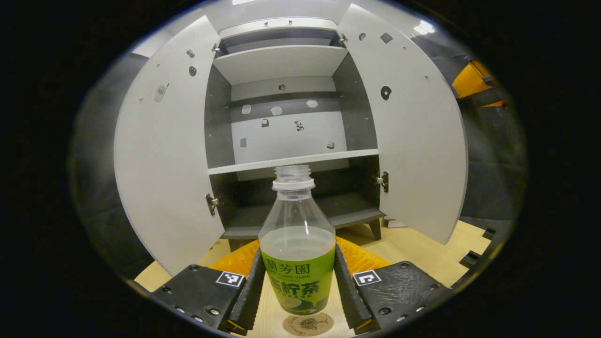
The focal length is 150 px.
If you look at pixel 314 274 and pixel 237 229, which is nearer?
pixel 314 274

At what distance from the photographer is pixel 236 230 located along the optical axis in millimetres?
348

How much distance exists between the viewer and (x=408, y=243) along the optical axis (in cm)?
31.9

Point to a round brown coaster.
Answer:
[307, 325]

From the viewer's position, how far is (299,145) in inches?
24.12

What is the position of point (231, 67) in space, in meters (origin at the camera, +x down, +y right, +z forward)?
(-0.451, -0.261, 0.395)

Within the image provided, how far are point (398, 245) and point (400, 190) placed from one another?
225 millimetres

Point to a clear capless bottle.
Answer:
(297, 263)

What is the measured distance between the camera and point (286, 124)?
1.943ft

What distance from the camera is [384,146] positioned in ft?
1.052

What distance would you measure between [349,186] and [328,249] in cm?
51.3

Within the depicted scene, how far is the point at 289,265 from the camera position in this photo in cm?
8.2

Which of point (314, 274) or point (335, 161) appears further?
point (335, 161)

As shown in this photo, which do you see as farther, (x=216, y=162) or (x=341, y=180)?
(x=341, y=180)

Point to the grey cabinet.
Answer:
(282,159)

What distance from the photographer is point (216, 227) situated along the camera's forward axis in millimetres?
314

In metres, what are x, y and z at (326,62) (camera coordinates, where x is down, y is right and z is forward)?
(-0.504, 0.109, 0.446)

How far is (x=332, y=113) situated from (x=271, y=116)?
265mm

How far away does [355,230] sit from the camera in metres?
0.471

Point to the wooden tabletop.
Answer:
[422,249]
